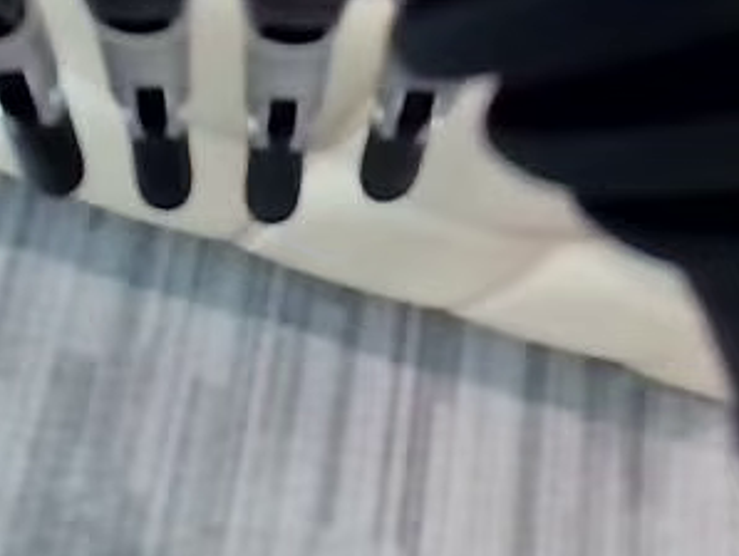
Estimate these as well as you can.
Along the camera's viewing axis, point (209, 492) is 58.6 centimetres out.
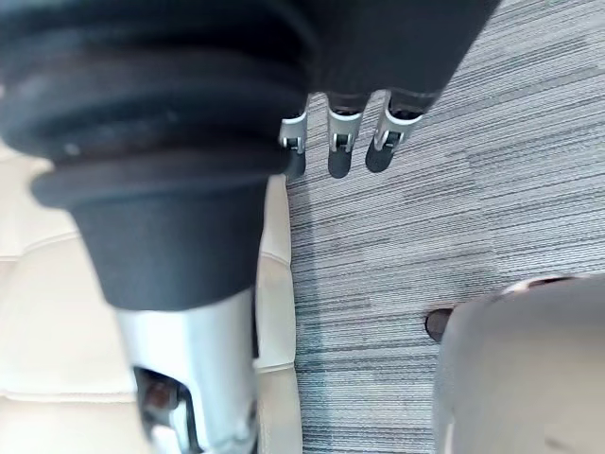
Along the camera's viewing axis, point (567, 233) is 47.9 centimetres out.
